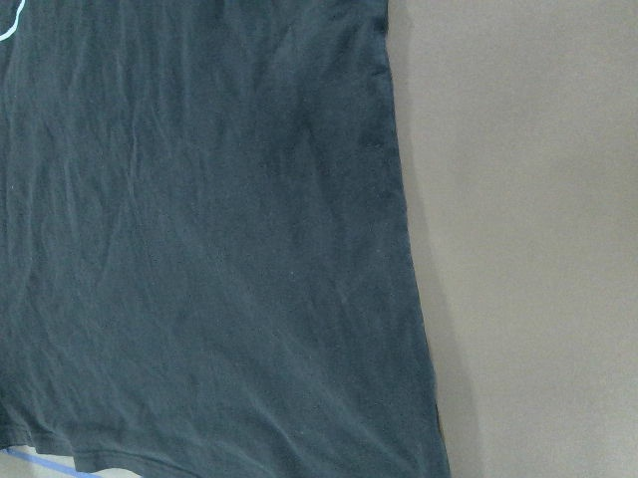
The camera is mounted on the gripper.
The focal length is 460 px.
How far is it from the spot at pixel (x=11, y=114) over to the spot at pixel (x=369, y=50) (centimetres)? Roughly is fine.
30 centimetres
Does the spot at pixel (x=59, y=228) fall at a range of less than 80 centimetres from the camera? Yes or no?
Yes
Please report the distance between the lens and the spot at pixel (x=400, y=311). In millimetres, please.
248 millimetres
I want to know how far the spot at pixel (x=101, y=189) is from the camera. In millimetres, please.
330 millimetres
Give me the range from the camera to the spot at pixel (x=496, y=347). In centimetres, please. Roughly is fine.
23 centimetres
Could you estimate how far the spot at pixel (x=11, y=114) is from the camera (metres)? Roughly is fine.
0.36 metres
